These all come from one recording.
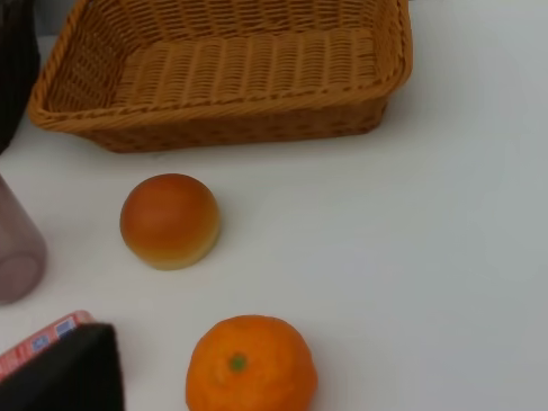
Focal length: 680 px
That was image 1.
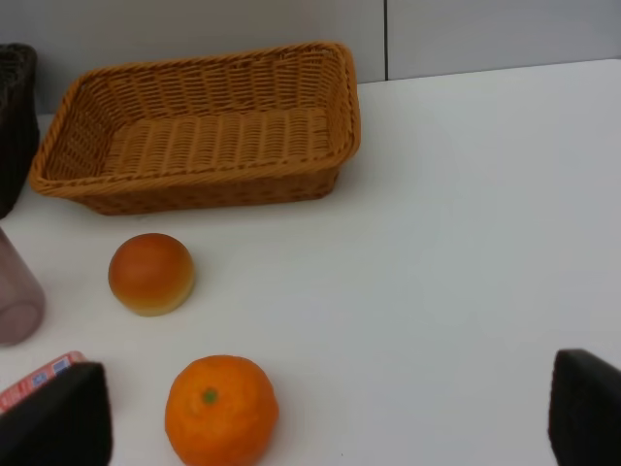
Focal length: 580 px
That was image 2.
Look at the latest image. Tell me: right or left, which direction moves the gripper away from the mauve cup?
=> right
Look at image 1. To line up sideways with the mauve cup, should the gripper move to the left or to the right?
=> left
